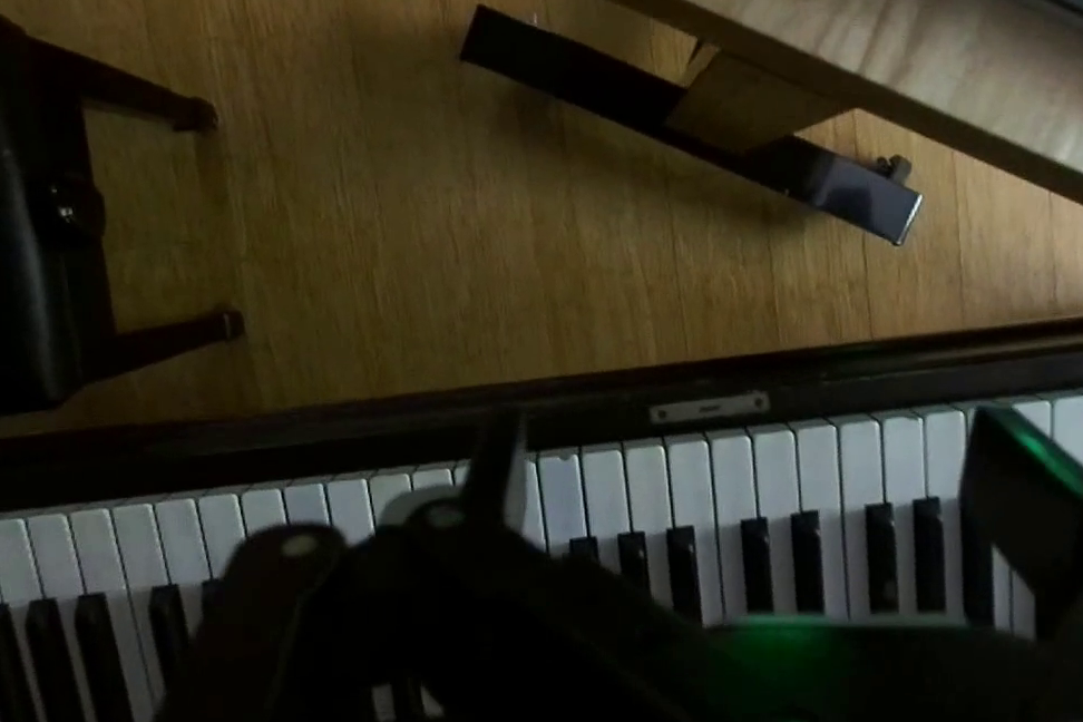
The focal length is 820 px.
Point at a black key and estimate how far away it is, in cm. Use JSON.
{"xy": [752, 527], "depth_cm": 44.8}
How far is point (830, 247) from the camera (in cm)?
118.4
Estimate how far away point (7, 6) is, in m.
1.136
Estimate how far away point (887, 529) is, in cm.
44.8
